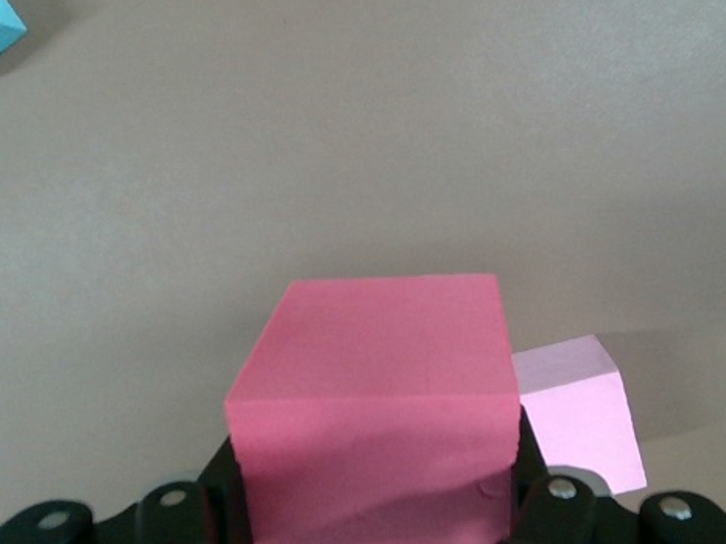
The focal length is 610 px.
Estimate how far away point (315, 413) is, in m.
0.118
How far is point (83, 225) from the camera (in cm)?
35.7
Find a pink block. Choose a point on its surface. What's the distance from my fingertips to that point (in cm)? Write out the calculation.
Where the fingertips would meet: pixel (386, 427), depth ≈ 16.4 cm
Pink block: pixel (371, 404), depth ≈ 11.7 cm
Ahead = object depth - fingertip depth = 11.7 - 16.4 = -4.7 cm
Right of the fingertips ≈ 0.0 cm
Down from the fingertips ≈ -2.2 cm
Total distance = √(ahead² + right² + down²) = √((-4.7)² + 0.0² + (-2.2)²) = 5.2 cm
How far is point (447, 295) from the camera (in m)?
0.161
